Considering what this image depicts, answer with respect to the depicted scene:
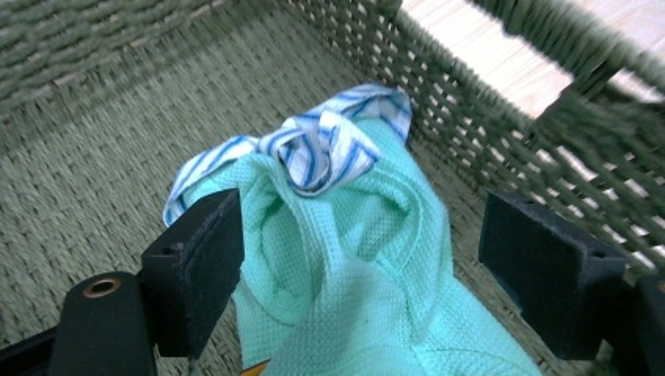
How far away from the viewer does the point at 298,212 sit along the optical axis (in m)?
0.158

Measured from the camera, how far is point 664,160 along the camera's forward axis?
10.4cm

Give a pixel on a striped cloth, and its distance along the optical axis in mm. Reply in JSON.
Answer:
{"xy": [330, 144], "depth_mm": 153}

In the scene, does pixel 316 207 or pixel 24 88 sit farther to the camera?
pixel 24 88

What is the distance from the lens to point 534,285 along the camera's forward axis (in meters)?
0.079

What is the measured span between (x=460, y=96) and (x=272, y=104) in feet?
0.398

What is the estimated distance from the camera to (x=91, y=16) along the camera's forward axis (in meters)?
0.218

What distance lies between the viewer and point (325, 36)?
0.239m

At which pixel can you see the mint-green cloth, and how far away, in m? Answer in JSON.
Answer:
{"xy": [353, 274], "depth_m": 0.149}

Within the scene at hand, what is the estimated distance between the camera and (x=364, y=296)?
0.481 feet

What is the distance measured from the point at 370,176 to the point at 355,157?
3.5cm

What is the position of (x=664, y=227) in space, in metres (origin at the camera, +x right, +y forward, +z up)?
(0.116, 0.118, -0.014)

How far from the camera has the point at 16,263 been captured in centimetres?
19.1

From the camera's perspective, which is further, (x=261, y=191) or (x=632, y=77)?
(x=261, y=191)

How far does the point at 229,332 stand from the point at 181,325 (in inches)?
4.78

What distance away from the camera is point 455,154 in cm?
19.9

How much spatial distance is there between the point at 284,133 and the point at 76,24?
6.49 inches

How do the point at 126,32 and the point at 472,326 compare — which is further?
the point at 126,32

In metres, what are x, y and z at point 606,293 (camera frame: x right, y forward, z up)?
(0.053, 0.065, -0.021)
